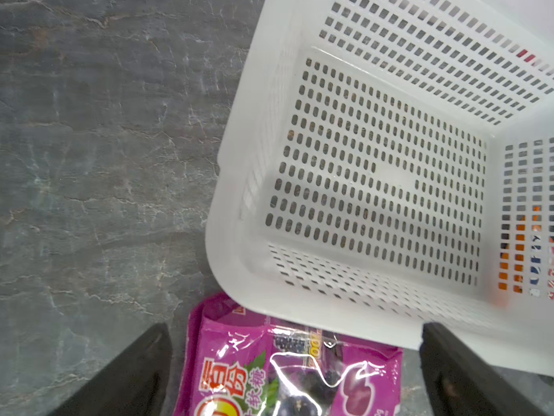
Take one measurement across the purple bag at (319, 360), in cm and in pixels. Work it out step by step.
Actual size ≈ 14.2 cm
Edges: (185, 360), (401, 360)
Apparent size = 401 - 185 = 216 px
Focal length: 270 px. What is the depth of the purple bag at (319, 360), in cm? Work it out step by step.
Depth = focal length * actual size / apparent size = 270 * 14.2 / 216 = 17.8 cm
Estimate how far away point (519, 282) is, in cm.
28.6
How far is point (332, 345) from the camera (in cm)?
17.7
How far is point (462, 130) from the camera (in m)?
0.335
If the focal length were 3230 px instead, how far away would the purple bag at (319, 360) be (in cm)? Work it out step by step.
Depth = focal length * actual size / apparent size = 3230 * 14.2 / 216 = 212.3 cm
